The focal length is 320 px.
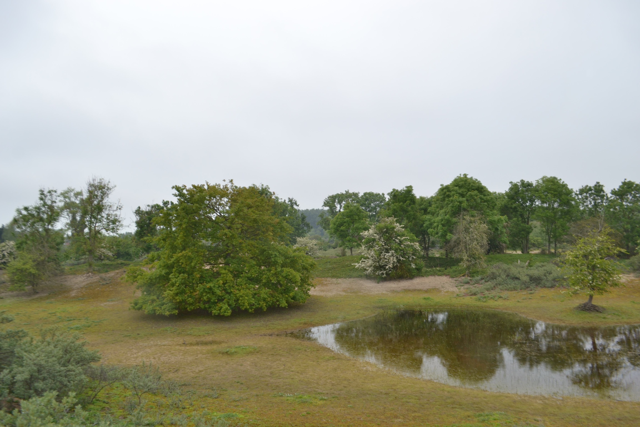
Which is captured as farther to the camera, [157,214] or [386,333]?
[157,214]

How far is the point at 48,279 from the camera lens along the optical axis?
92.7 feet

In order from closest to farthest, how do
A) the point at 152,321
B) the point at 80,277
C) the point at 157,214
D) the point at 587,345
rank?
1. the point at 587,345
2. the point at 152,321
3. the point at 80,277
4. the point at 157,214

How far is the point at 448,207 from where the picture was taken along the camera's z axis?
1355 inches

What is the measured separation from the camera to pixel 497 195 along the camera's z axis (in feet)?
152

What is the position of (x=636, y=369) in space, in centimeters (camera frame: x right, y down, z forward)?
(1104, 544, 1129)

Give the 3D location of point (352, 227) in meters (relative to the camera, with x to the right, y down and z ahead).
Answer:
(4.35, 1.90, 42.81)

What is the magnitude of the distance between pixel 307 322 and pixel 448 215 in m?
22.1

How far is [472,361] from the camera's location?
41.0ft

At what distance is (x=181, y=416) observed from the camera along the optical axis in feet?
21.4

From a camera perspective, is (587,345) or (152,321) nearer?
(587,345)

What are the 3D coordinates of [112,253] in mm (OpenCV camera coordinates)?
(-24311, 4726, 37875)

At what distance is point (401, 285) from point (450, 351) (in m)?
16.2

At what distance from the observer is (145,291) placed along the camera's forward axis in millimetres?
19688

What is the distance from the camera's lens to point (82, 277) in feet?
103

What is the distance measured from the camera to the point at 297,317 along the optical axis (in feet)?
66.0

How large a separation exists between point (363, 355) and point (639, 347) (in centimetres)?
1132

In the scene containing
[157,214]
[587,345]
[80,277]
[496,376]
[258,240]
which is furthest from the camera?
[157,214]

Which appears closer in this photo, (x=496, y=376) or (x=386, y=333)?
(x=496, y=376)

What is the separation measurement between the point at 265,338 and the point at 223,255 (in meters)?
7.51

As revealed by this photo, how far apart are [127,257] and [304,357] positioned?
43.8m

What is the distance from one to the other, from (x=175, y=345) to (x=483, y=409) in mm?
12077

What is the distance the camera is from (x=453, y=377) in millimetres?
11047
